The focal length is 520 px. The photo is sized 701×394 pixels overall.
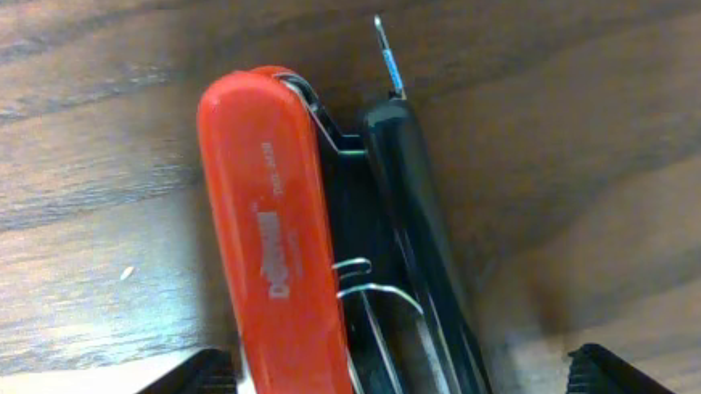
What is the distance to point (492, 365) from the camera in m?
0.103

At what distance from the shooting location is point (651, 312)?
0.323ft

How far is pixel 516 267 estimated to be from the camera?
97mm

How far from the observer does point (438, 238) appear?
8.0 centimetres

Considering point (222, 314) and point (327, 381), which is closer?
point (327, 381)

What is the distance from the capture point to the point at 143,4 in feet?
0.291

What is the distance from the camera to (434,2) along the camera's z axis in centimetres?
8.6

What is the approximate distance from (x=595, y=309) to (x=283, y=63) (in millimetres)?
75

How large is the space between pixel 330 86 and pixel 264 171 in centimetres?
2.7

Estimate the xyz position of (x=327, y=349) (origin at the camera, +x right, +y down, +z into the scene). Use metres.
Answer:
(-0.003, 0.022, 0.077)

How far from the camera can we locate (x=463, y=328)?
8.4 centimetres

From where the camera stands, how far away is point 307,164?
0.069 metres

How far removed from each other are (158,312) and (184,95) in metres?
0.042

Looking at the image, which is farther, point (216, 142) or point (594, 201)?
point (594, 201)

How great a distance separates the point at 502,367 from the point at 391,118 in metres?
0.058

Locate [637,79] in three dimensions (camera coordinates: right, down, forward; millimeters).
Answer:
(51, -21, 87)

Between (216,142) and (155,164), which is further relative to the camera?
(155,164)

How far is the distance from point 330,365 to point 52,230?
0.193 ft

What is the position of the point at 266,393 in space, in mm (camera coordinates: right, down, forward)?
(-12, 29, 80)

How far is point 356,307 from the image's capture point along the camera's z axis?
8.6 centimetres
